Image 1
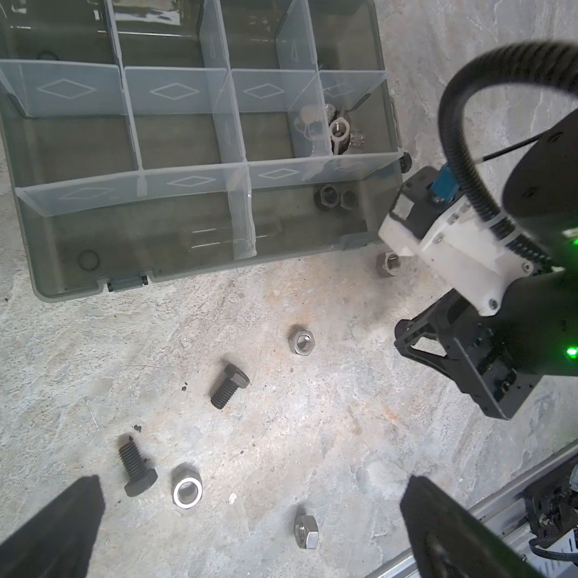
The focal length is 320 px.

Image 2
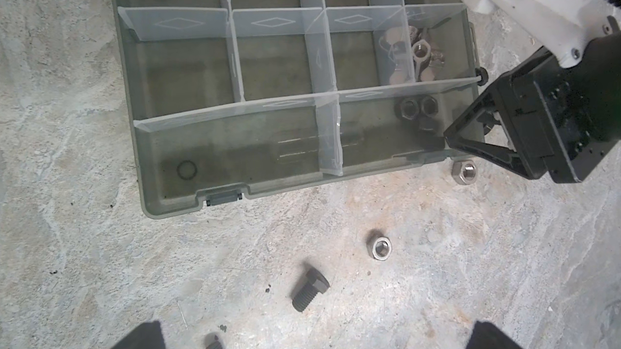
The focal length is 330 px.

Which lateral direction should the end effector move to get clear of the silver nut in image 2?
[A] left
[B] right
[A]
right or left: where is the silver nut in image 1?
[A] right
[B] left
[B]
